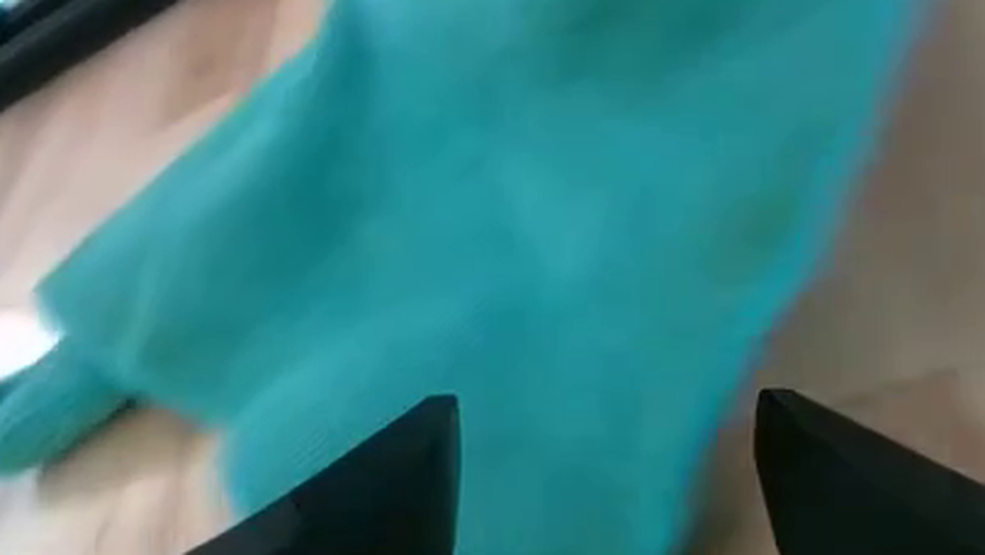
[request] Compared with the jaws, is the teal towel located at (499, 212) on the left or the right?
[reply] Left.
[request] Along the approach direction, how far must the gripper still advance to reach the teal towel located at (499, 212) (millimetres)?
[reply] ~60 mm.
